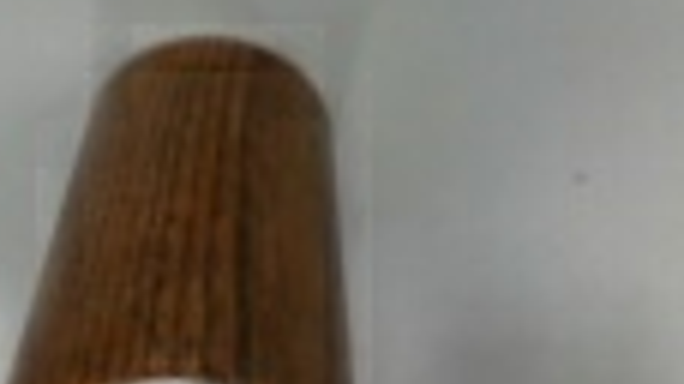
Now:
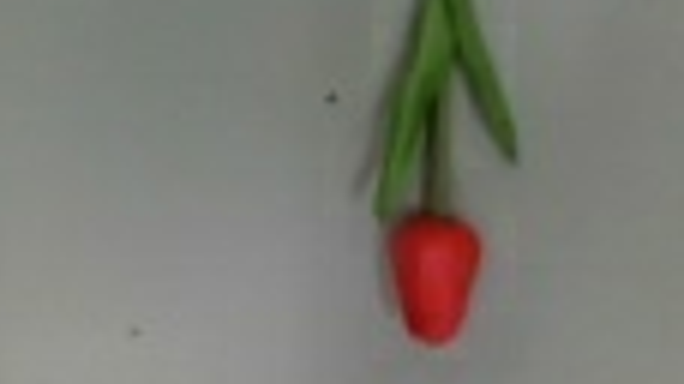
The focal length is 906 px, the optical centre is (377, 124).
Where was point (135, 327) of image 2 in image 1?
[582, 173]
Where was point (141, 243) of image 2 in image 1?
[597, 96]
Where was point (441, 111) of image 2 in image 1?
out of view
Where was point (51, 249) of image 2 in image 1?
[509, 111]
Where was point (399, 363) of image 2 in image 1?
out of view
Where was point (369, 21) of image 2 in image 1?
out of view
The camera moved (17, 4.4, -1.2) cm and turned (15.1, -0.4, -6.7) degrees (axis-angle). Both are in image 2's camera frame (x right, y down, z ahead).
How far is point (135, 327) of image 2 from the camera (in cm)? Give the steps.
Match in image 1: (582, 173)
Lens distortion: small
Without the rotation = (582, 173) rotated by (-15.1, 0.4, 6.7) degrees = (578, 448)
Disparity in x = 578 - 135 = 443 px
Pixels from centre = 578 - 377 = 201 px
Depth = (focal length * move right - pixels from centre * move ahead) / disparity = (906 * 17 - 201 * (-1.2)) / 443 = (15402 - (-241.2)) / 443 = 15643.2 / 443 = 35.3 cm
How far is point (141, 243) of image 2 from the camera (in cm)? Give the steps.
Match in image 1: (597, 96)
Lens distortion: small
Without the rotation = (597, 96) rotated by (-15.1, 0.4, 6.7) degrees = (598, 366)
Disparity in x = 598 - 141 = 457 px
Pixels from centre = 598 - 377 = 221 px
Depth = (focal length * move right - pixels from centre * move ahead) / disparity = (906 * 17 - 221 * (-1.2)) / 457 = (15402 - (-265.2)) / 457 = 15667.2 / 457 = 34.3 cm
